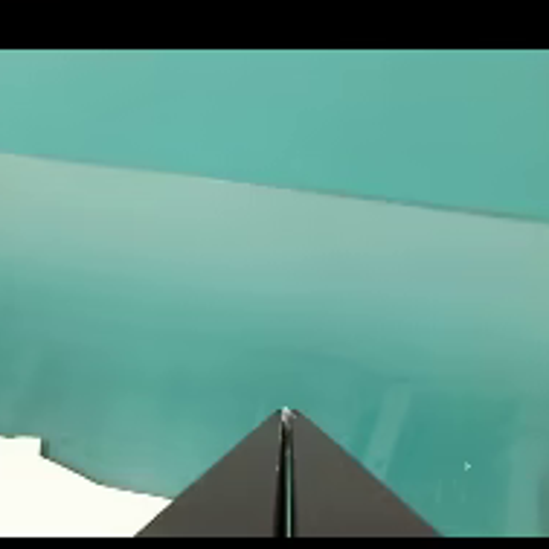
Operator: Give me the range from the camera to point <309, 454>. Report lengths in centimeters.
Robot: 13.8 centimeters
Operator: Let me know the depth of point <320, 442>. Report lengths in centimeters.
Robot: 14.3 centimeters
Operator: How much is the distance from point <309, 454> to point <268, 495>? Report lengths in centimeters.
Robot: 2.4 centimeters
